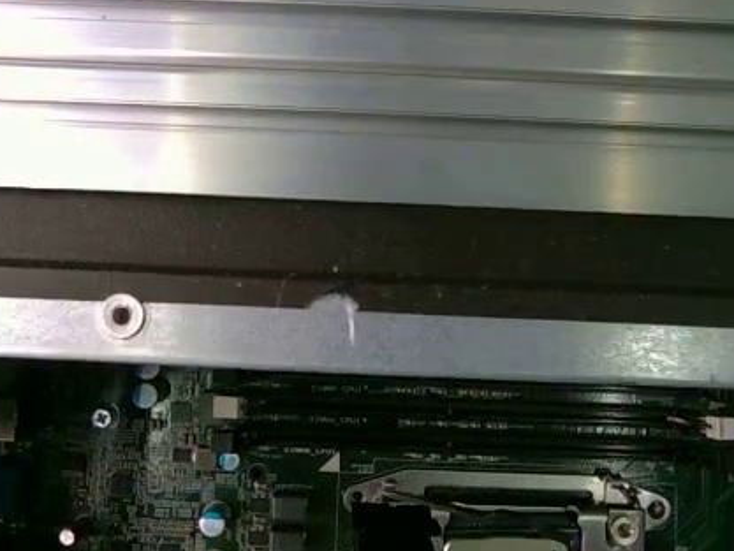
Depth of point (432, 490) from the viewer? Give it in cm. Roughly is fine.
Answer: 22 cm
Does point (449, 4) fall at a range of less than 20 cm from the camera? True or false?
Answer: false
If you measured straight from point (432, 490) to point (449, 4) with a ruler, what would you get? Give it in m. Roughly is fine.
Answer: 0.16 m
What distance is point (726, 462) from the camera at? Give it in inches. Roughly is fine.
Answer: 9 in
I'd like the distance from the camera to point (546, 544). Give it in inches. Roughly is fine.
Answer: 9 in
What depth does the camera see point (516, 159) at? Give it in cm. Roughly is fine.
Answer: 24 cm
